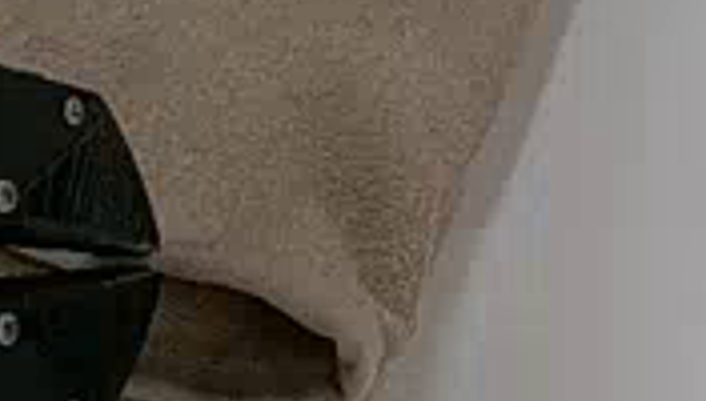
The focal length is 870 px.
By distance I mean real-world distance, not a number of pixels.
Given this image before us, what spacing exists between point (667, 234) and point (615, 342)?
5.7 centimetres

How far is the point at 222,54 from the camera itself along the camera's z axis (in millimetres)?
304

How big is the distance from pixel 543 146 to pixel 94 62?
0.523ft

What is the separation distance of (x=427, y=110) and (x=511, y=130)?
0.04 meters

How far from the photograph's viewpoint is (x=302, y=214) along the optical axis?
0.890 feet

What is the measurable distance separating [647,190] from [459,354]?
11.3cm

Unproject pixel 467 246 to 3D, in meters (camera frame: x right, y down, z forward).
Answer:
(0.039, 0.016, 0.291)

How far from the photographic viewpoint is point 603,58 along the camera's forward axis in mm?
366

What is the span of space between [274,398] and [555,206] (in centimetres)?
13.1

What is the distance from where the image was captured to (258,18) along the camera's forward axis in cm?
31.8

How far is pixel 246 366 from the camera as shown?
240 millimetres

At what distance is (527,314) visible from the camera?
0.28 m

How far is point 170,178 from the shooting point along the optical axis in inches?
10.57

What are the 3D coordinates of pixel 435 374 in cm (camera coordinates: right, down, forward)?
(2.5, 5.3, 26.0)

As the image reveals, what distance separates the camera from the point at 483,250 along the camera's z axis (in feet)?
0.96

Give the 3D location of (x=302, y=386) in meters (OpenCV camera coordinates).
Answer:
(-0.013, 0.051, 0.239)

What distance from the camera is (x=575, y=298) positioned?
0.945 feet

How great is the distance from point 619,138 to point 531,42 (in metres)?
0.06
